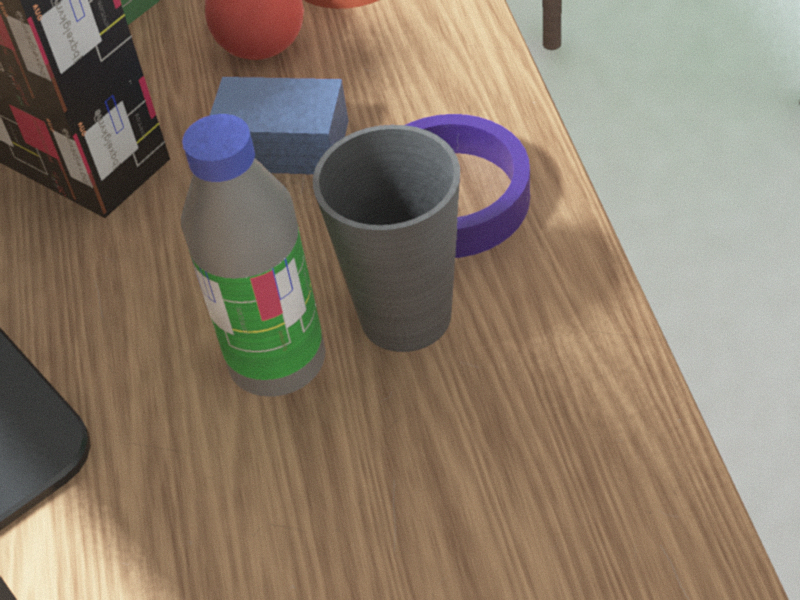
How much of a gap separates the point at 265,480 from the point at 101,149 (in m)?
0.23

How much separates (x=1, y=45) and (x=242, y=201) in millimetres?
206

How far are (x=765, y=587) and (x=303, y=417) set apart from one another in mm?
241

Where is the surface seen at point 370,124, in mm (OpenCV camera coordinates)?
(-18, -109, 802)

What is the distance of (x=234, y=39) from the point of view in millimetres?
818

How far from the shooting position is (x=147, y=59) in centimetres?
86.3

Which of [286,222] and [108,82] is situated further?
[108,82]

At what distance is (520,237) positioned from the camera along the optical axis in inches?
28.74

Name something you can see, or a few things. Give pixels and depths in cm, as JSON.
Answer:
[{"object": "cup", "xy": [399, 256], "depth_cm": 61.4}, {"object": "bottle", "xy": [249, 261], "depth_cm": 59.4}]

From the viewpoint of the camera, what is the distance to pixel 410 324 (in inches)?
26.14

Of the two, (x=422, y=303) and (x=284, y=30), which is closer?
(x=422, y=303)

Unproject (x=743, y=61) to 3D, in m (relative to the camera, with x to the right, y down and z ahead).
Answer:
(0.493, -0.342, 1.845)

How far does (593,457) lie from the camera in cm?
63.3

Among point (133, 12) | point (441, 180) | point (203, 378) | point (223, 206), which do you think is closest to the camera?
point (223, 206)

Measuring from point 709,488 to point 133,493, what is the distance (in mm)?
283

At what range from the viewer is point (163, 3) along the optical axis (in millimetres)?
901

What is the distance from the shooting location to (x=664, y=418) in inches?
25.35

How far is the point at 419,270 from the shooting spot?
0.63 metres
